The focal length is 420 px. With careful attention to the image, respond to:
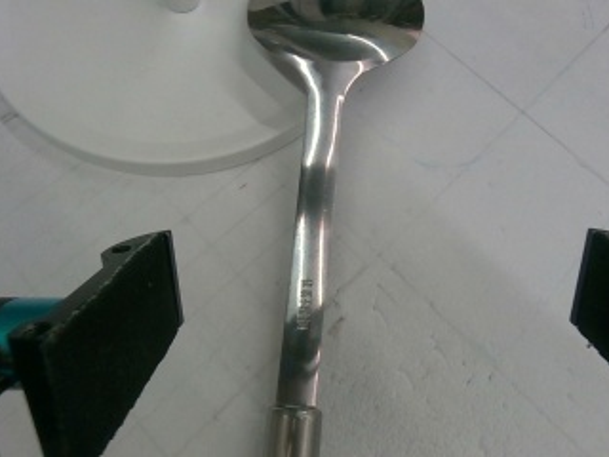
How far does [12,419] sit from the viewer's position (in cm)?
17.7

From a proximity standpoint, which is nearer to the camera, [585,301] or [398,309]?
[585,301]

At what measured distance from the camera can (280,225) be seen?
0.674 ft

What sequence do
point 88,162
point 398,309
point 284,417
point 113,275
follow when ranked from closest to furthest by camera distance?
1. point 113,275
2. point 284,417
3. point 398,309
4. point 88,162

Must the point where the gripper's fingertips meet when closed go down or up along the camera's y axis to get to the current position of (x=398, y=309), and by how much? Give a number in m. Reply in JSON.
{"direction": "down", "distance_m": 0.032}

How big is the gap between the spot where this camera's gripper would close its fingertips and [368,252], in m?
0.092

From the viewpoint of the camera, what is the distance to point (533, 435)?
17.7cm

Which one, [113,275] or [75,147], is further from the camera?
[75,147]

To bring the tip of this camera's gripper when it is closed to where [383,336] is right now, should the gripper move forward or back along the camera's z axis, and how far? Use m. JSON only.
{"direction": "forward", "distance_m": 0.078}

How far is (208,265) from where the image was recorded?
19.9cm

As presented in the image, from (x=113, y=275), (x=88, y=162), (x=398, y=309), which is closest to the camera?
(x=113, y=275)

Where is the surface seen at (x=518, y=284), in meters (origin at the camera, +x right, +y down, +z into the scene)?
(0.106, 0.028, 0.198)

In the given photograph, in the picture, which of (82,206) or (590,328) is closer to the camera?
(590,328)

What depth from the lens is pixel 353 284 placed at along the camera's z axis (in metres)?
0.197

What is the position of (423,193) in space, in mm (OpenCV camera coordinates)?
(62, -18, 212)

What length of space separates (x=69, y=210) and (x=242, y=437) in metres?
0.134

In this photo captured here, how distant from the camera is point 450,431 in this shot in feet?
0.580

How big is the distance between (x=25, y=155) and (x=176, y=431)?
154 millimetres

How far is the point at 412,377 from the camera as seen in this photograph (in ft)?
0.603

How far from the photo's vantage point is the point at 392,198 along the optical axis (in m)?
0.211

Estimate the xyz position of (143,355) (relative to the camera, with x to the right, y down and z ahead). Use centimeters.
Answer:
(-3.0, 2.4, 8.0)

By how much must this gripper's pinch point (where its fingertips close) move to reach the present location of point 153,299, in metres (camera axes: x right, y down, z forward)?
(-0.046, 0.008, -0.029)

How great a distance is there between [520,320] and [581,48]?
0.179 meters

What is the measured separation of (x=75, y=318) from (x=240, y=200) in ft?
0.489

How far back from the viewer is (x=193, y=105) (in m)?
0.214

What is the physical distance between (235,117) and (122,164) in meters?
0.059

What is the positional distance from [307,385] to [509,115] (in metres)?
0.183
